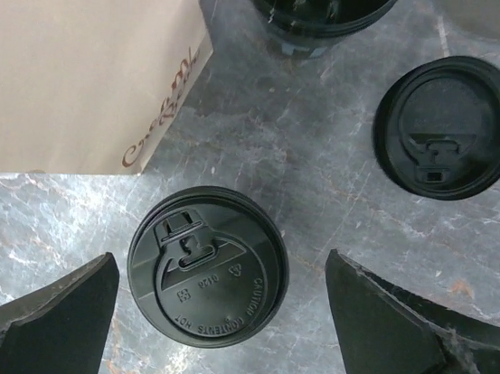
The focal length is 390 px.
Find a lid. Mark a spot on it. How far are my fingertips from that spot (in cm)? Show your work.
Where the fingertips would meet: at (220, 262), depth ≈ 15.0 cm
Lid: at (448, 113), depth ≈ 26.3 cm
Ahead = object depth - fingertip depth = 26.3 - 15.0 = 11.3 cm
Right of the fingertips ≈ 15.3 cm
Down from the fingertips ≈ -8.8 cm
Total distance = √(ahead² + right² + down²) = √(11.3² + 15.3² + (-8.8)²) = 21.0 cm
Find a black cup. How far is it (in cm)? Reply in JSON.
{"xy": [307, 24], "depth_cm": 18.7}
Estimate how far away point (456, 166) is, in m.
0.271
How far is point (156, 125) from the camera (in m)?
0.257
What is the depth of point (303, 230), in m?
0.303
